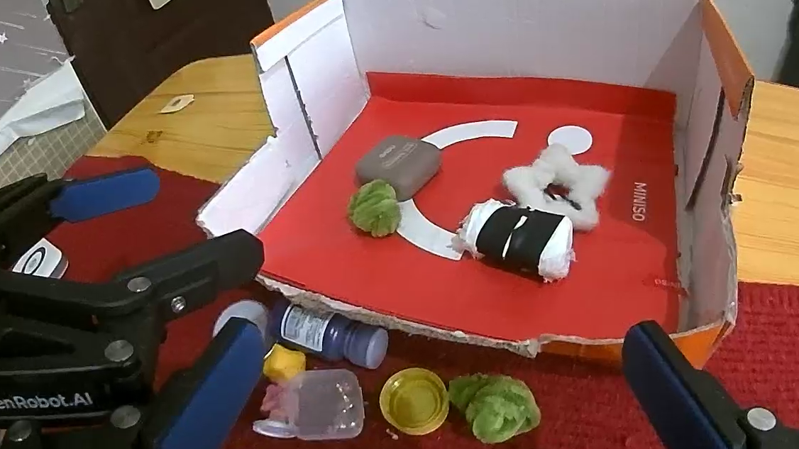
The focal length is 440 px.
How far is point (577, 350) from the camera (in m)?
0.150
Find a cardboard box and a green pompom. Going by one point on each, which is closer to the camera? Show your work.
Cardboard box: at (401, 45), depth ≈ 34.1 cm
Green pompom: at (374, 211), depth ≈ 25.1 cm
Depths: 25.1 < 34.1
Closer: green pompom
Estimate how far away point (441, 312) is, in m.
0.216
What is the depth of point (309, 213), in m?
0.287
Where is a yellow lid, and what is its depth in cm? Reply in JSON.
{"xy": [414, 397], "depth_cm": 18.5}
